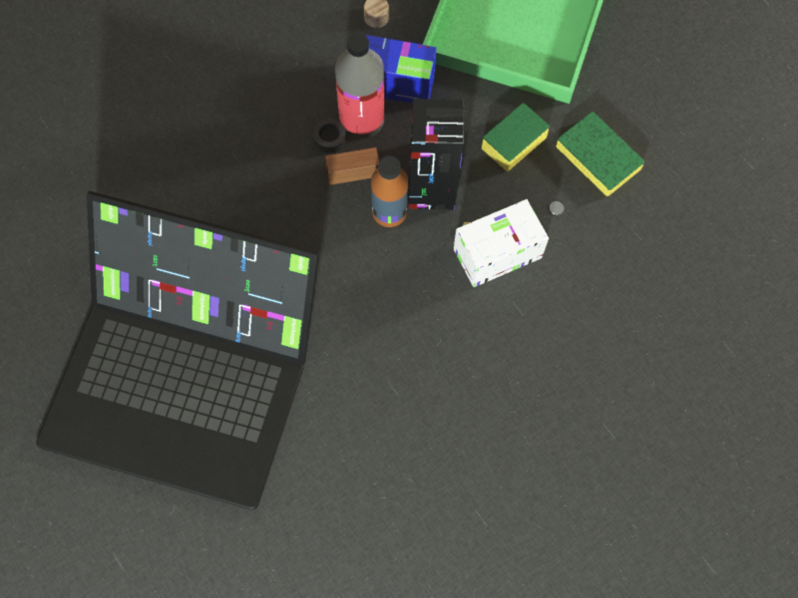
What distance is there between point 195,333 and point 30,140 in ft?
1.387

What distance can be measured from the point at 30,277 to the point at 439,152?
628mm

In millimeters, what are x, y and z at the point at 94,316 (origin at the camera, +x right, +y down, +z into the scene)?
(-436, 25, 1482)

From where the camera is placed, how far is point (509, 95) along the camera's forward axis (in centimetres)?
163.0

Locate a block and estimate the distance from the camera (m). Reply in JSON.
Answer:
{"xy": [351, 165], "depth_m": 1.541}

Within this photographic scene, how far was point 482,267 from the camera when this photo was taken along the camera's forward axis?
1.452 metres

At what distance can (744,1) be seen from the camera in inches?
66.79

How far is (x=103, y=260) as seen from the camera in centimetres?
142.9

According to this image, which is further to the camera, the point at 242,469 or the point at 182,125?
the point at 182,125

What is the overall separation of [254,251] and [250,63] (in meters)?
0.429

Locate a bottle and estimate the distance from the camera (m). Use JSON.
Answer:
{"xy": [360, 88], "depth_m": 1.466}

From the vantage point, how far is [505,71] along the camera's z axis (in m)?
1.608

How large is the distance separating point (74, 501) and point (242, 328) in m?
0.325

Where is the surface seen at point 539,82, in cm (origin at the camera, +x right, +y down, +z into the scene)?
(21.7, -33.6, 160.2)

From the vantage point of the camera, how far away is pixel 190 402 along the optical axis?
56.60 inches

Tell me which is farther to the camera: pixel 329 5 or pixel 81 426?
pixel 329 5

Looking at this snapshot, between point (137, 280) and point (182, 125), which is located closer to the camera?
point (137, 280)

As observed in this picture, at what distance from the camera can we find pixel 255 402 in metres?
1.439

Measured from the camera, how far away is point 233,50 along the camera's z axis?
1.655 m
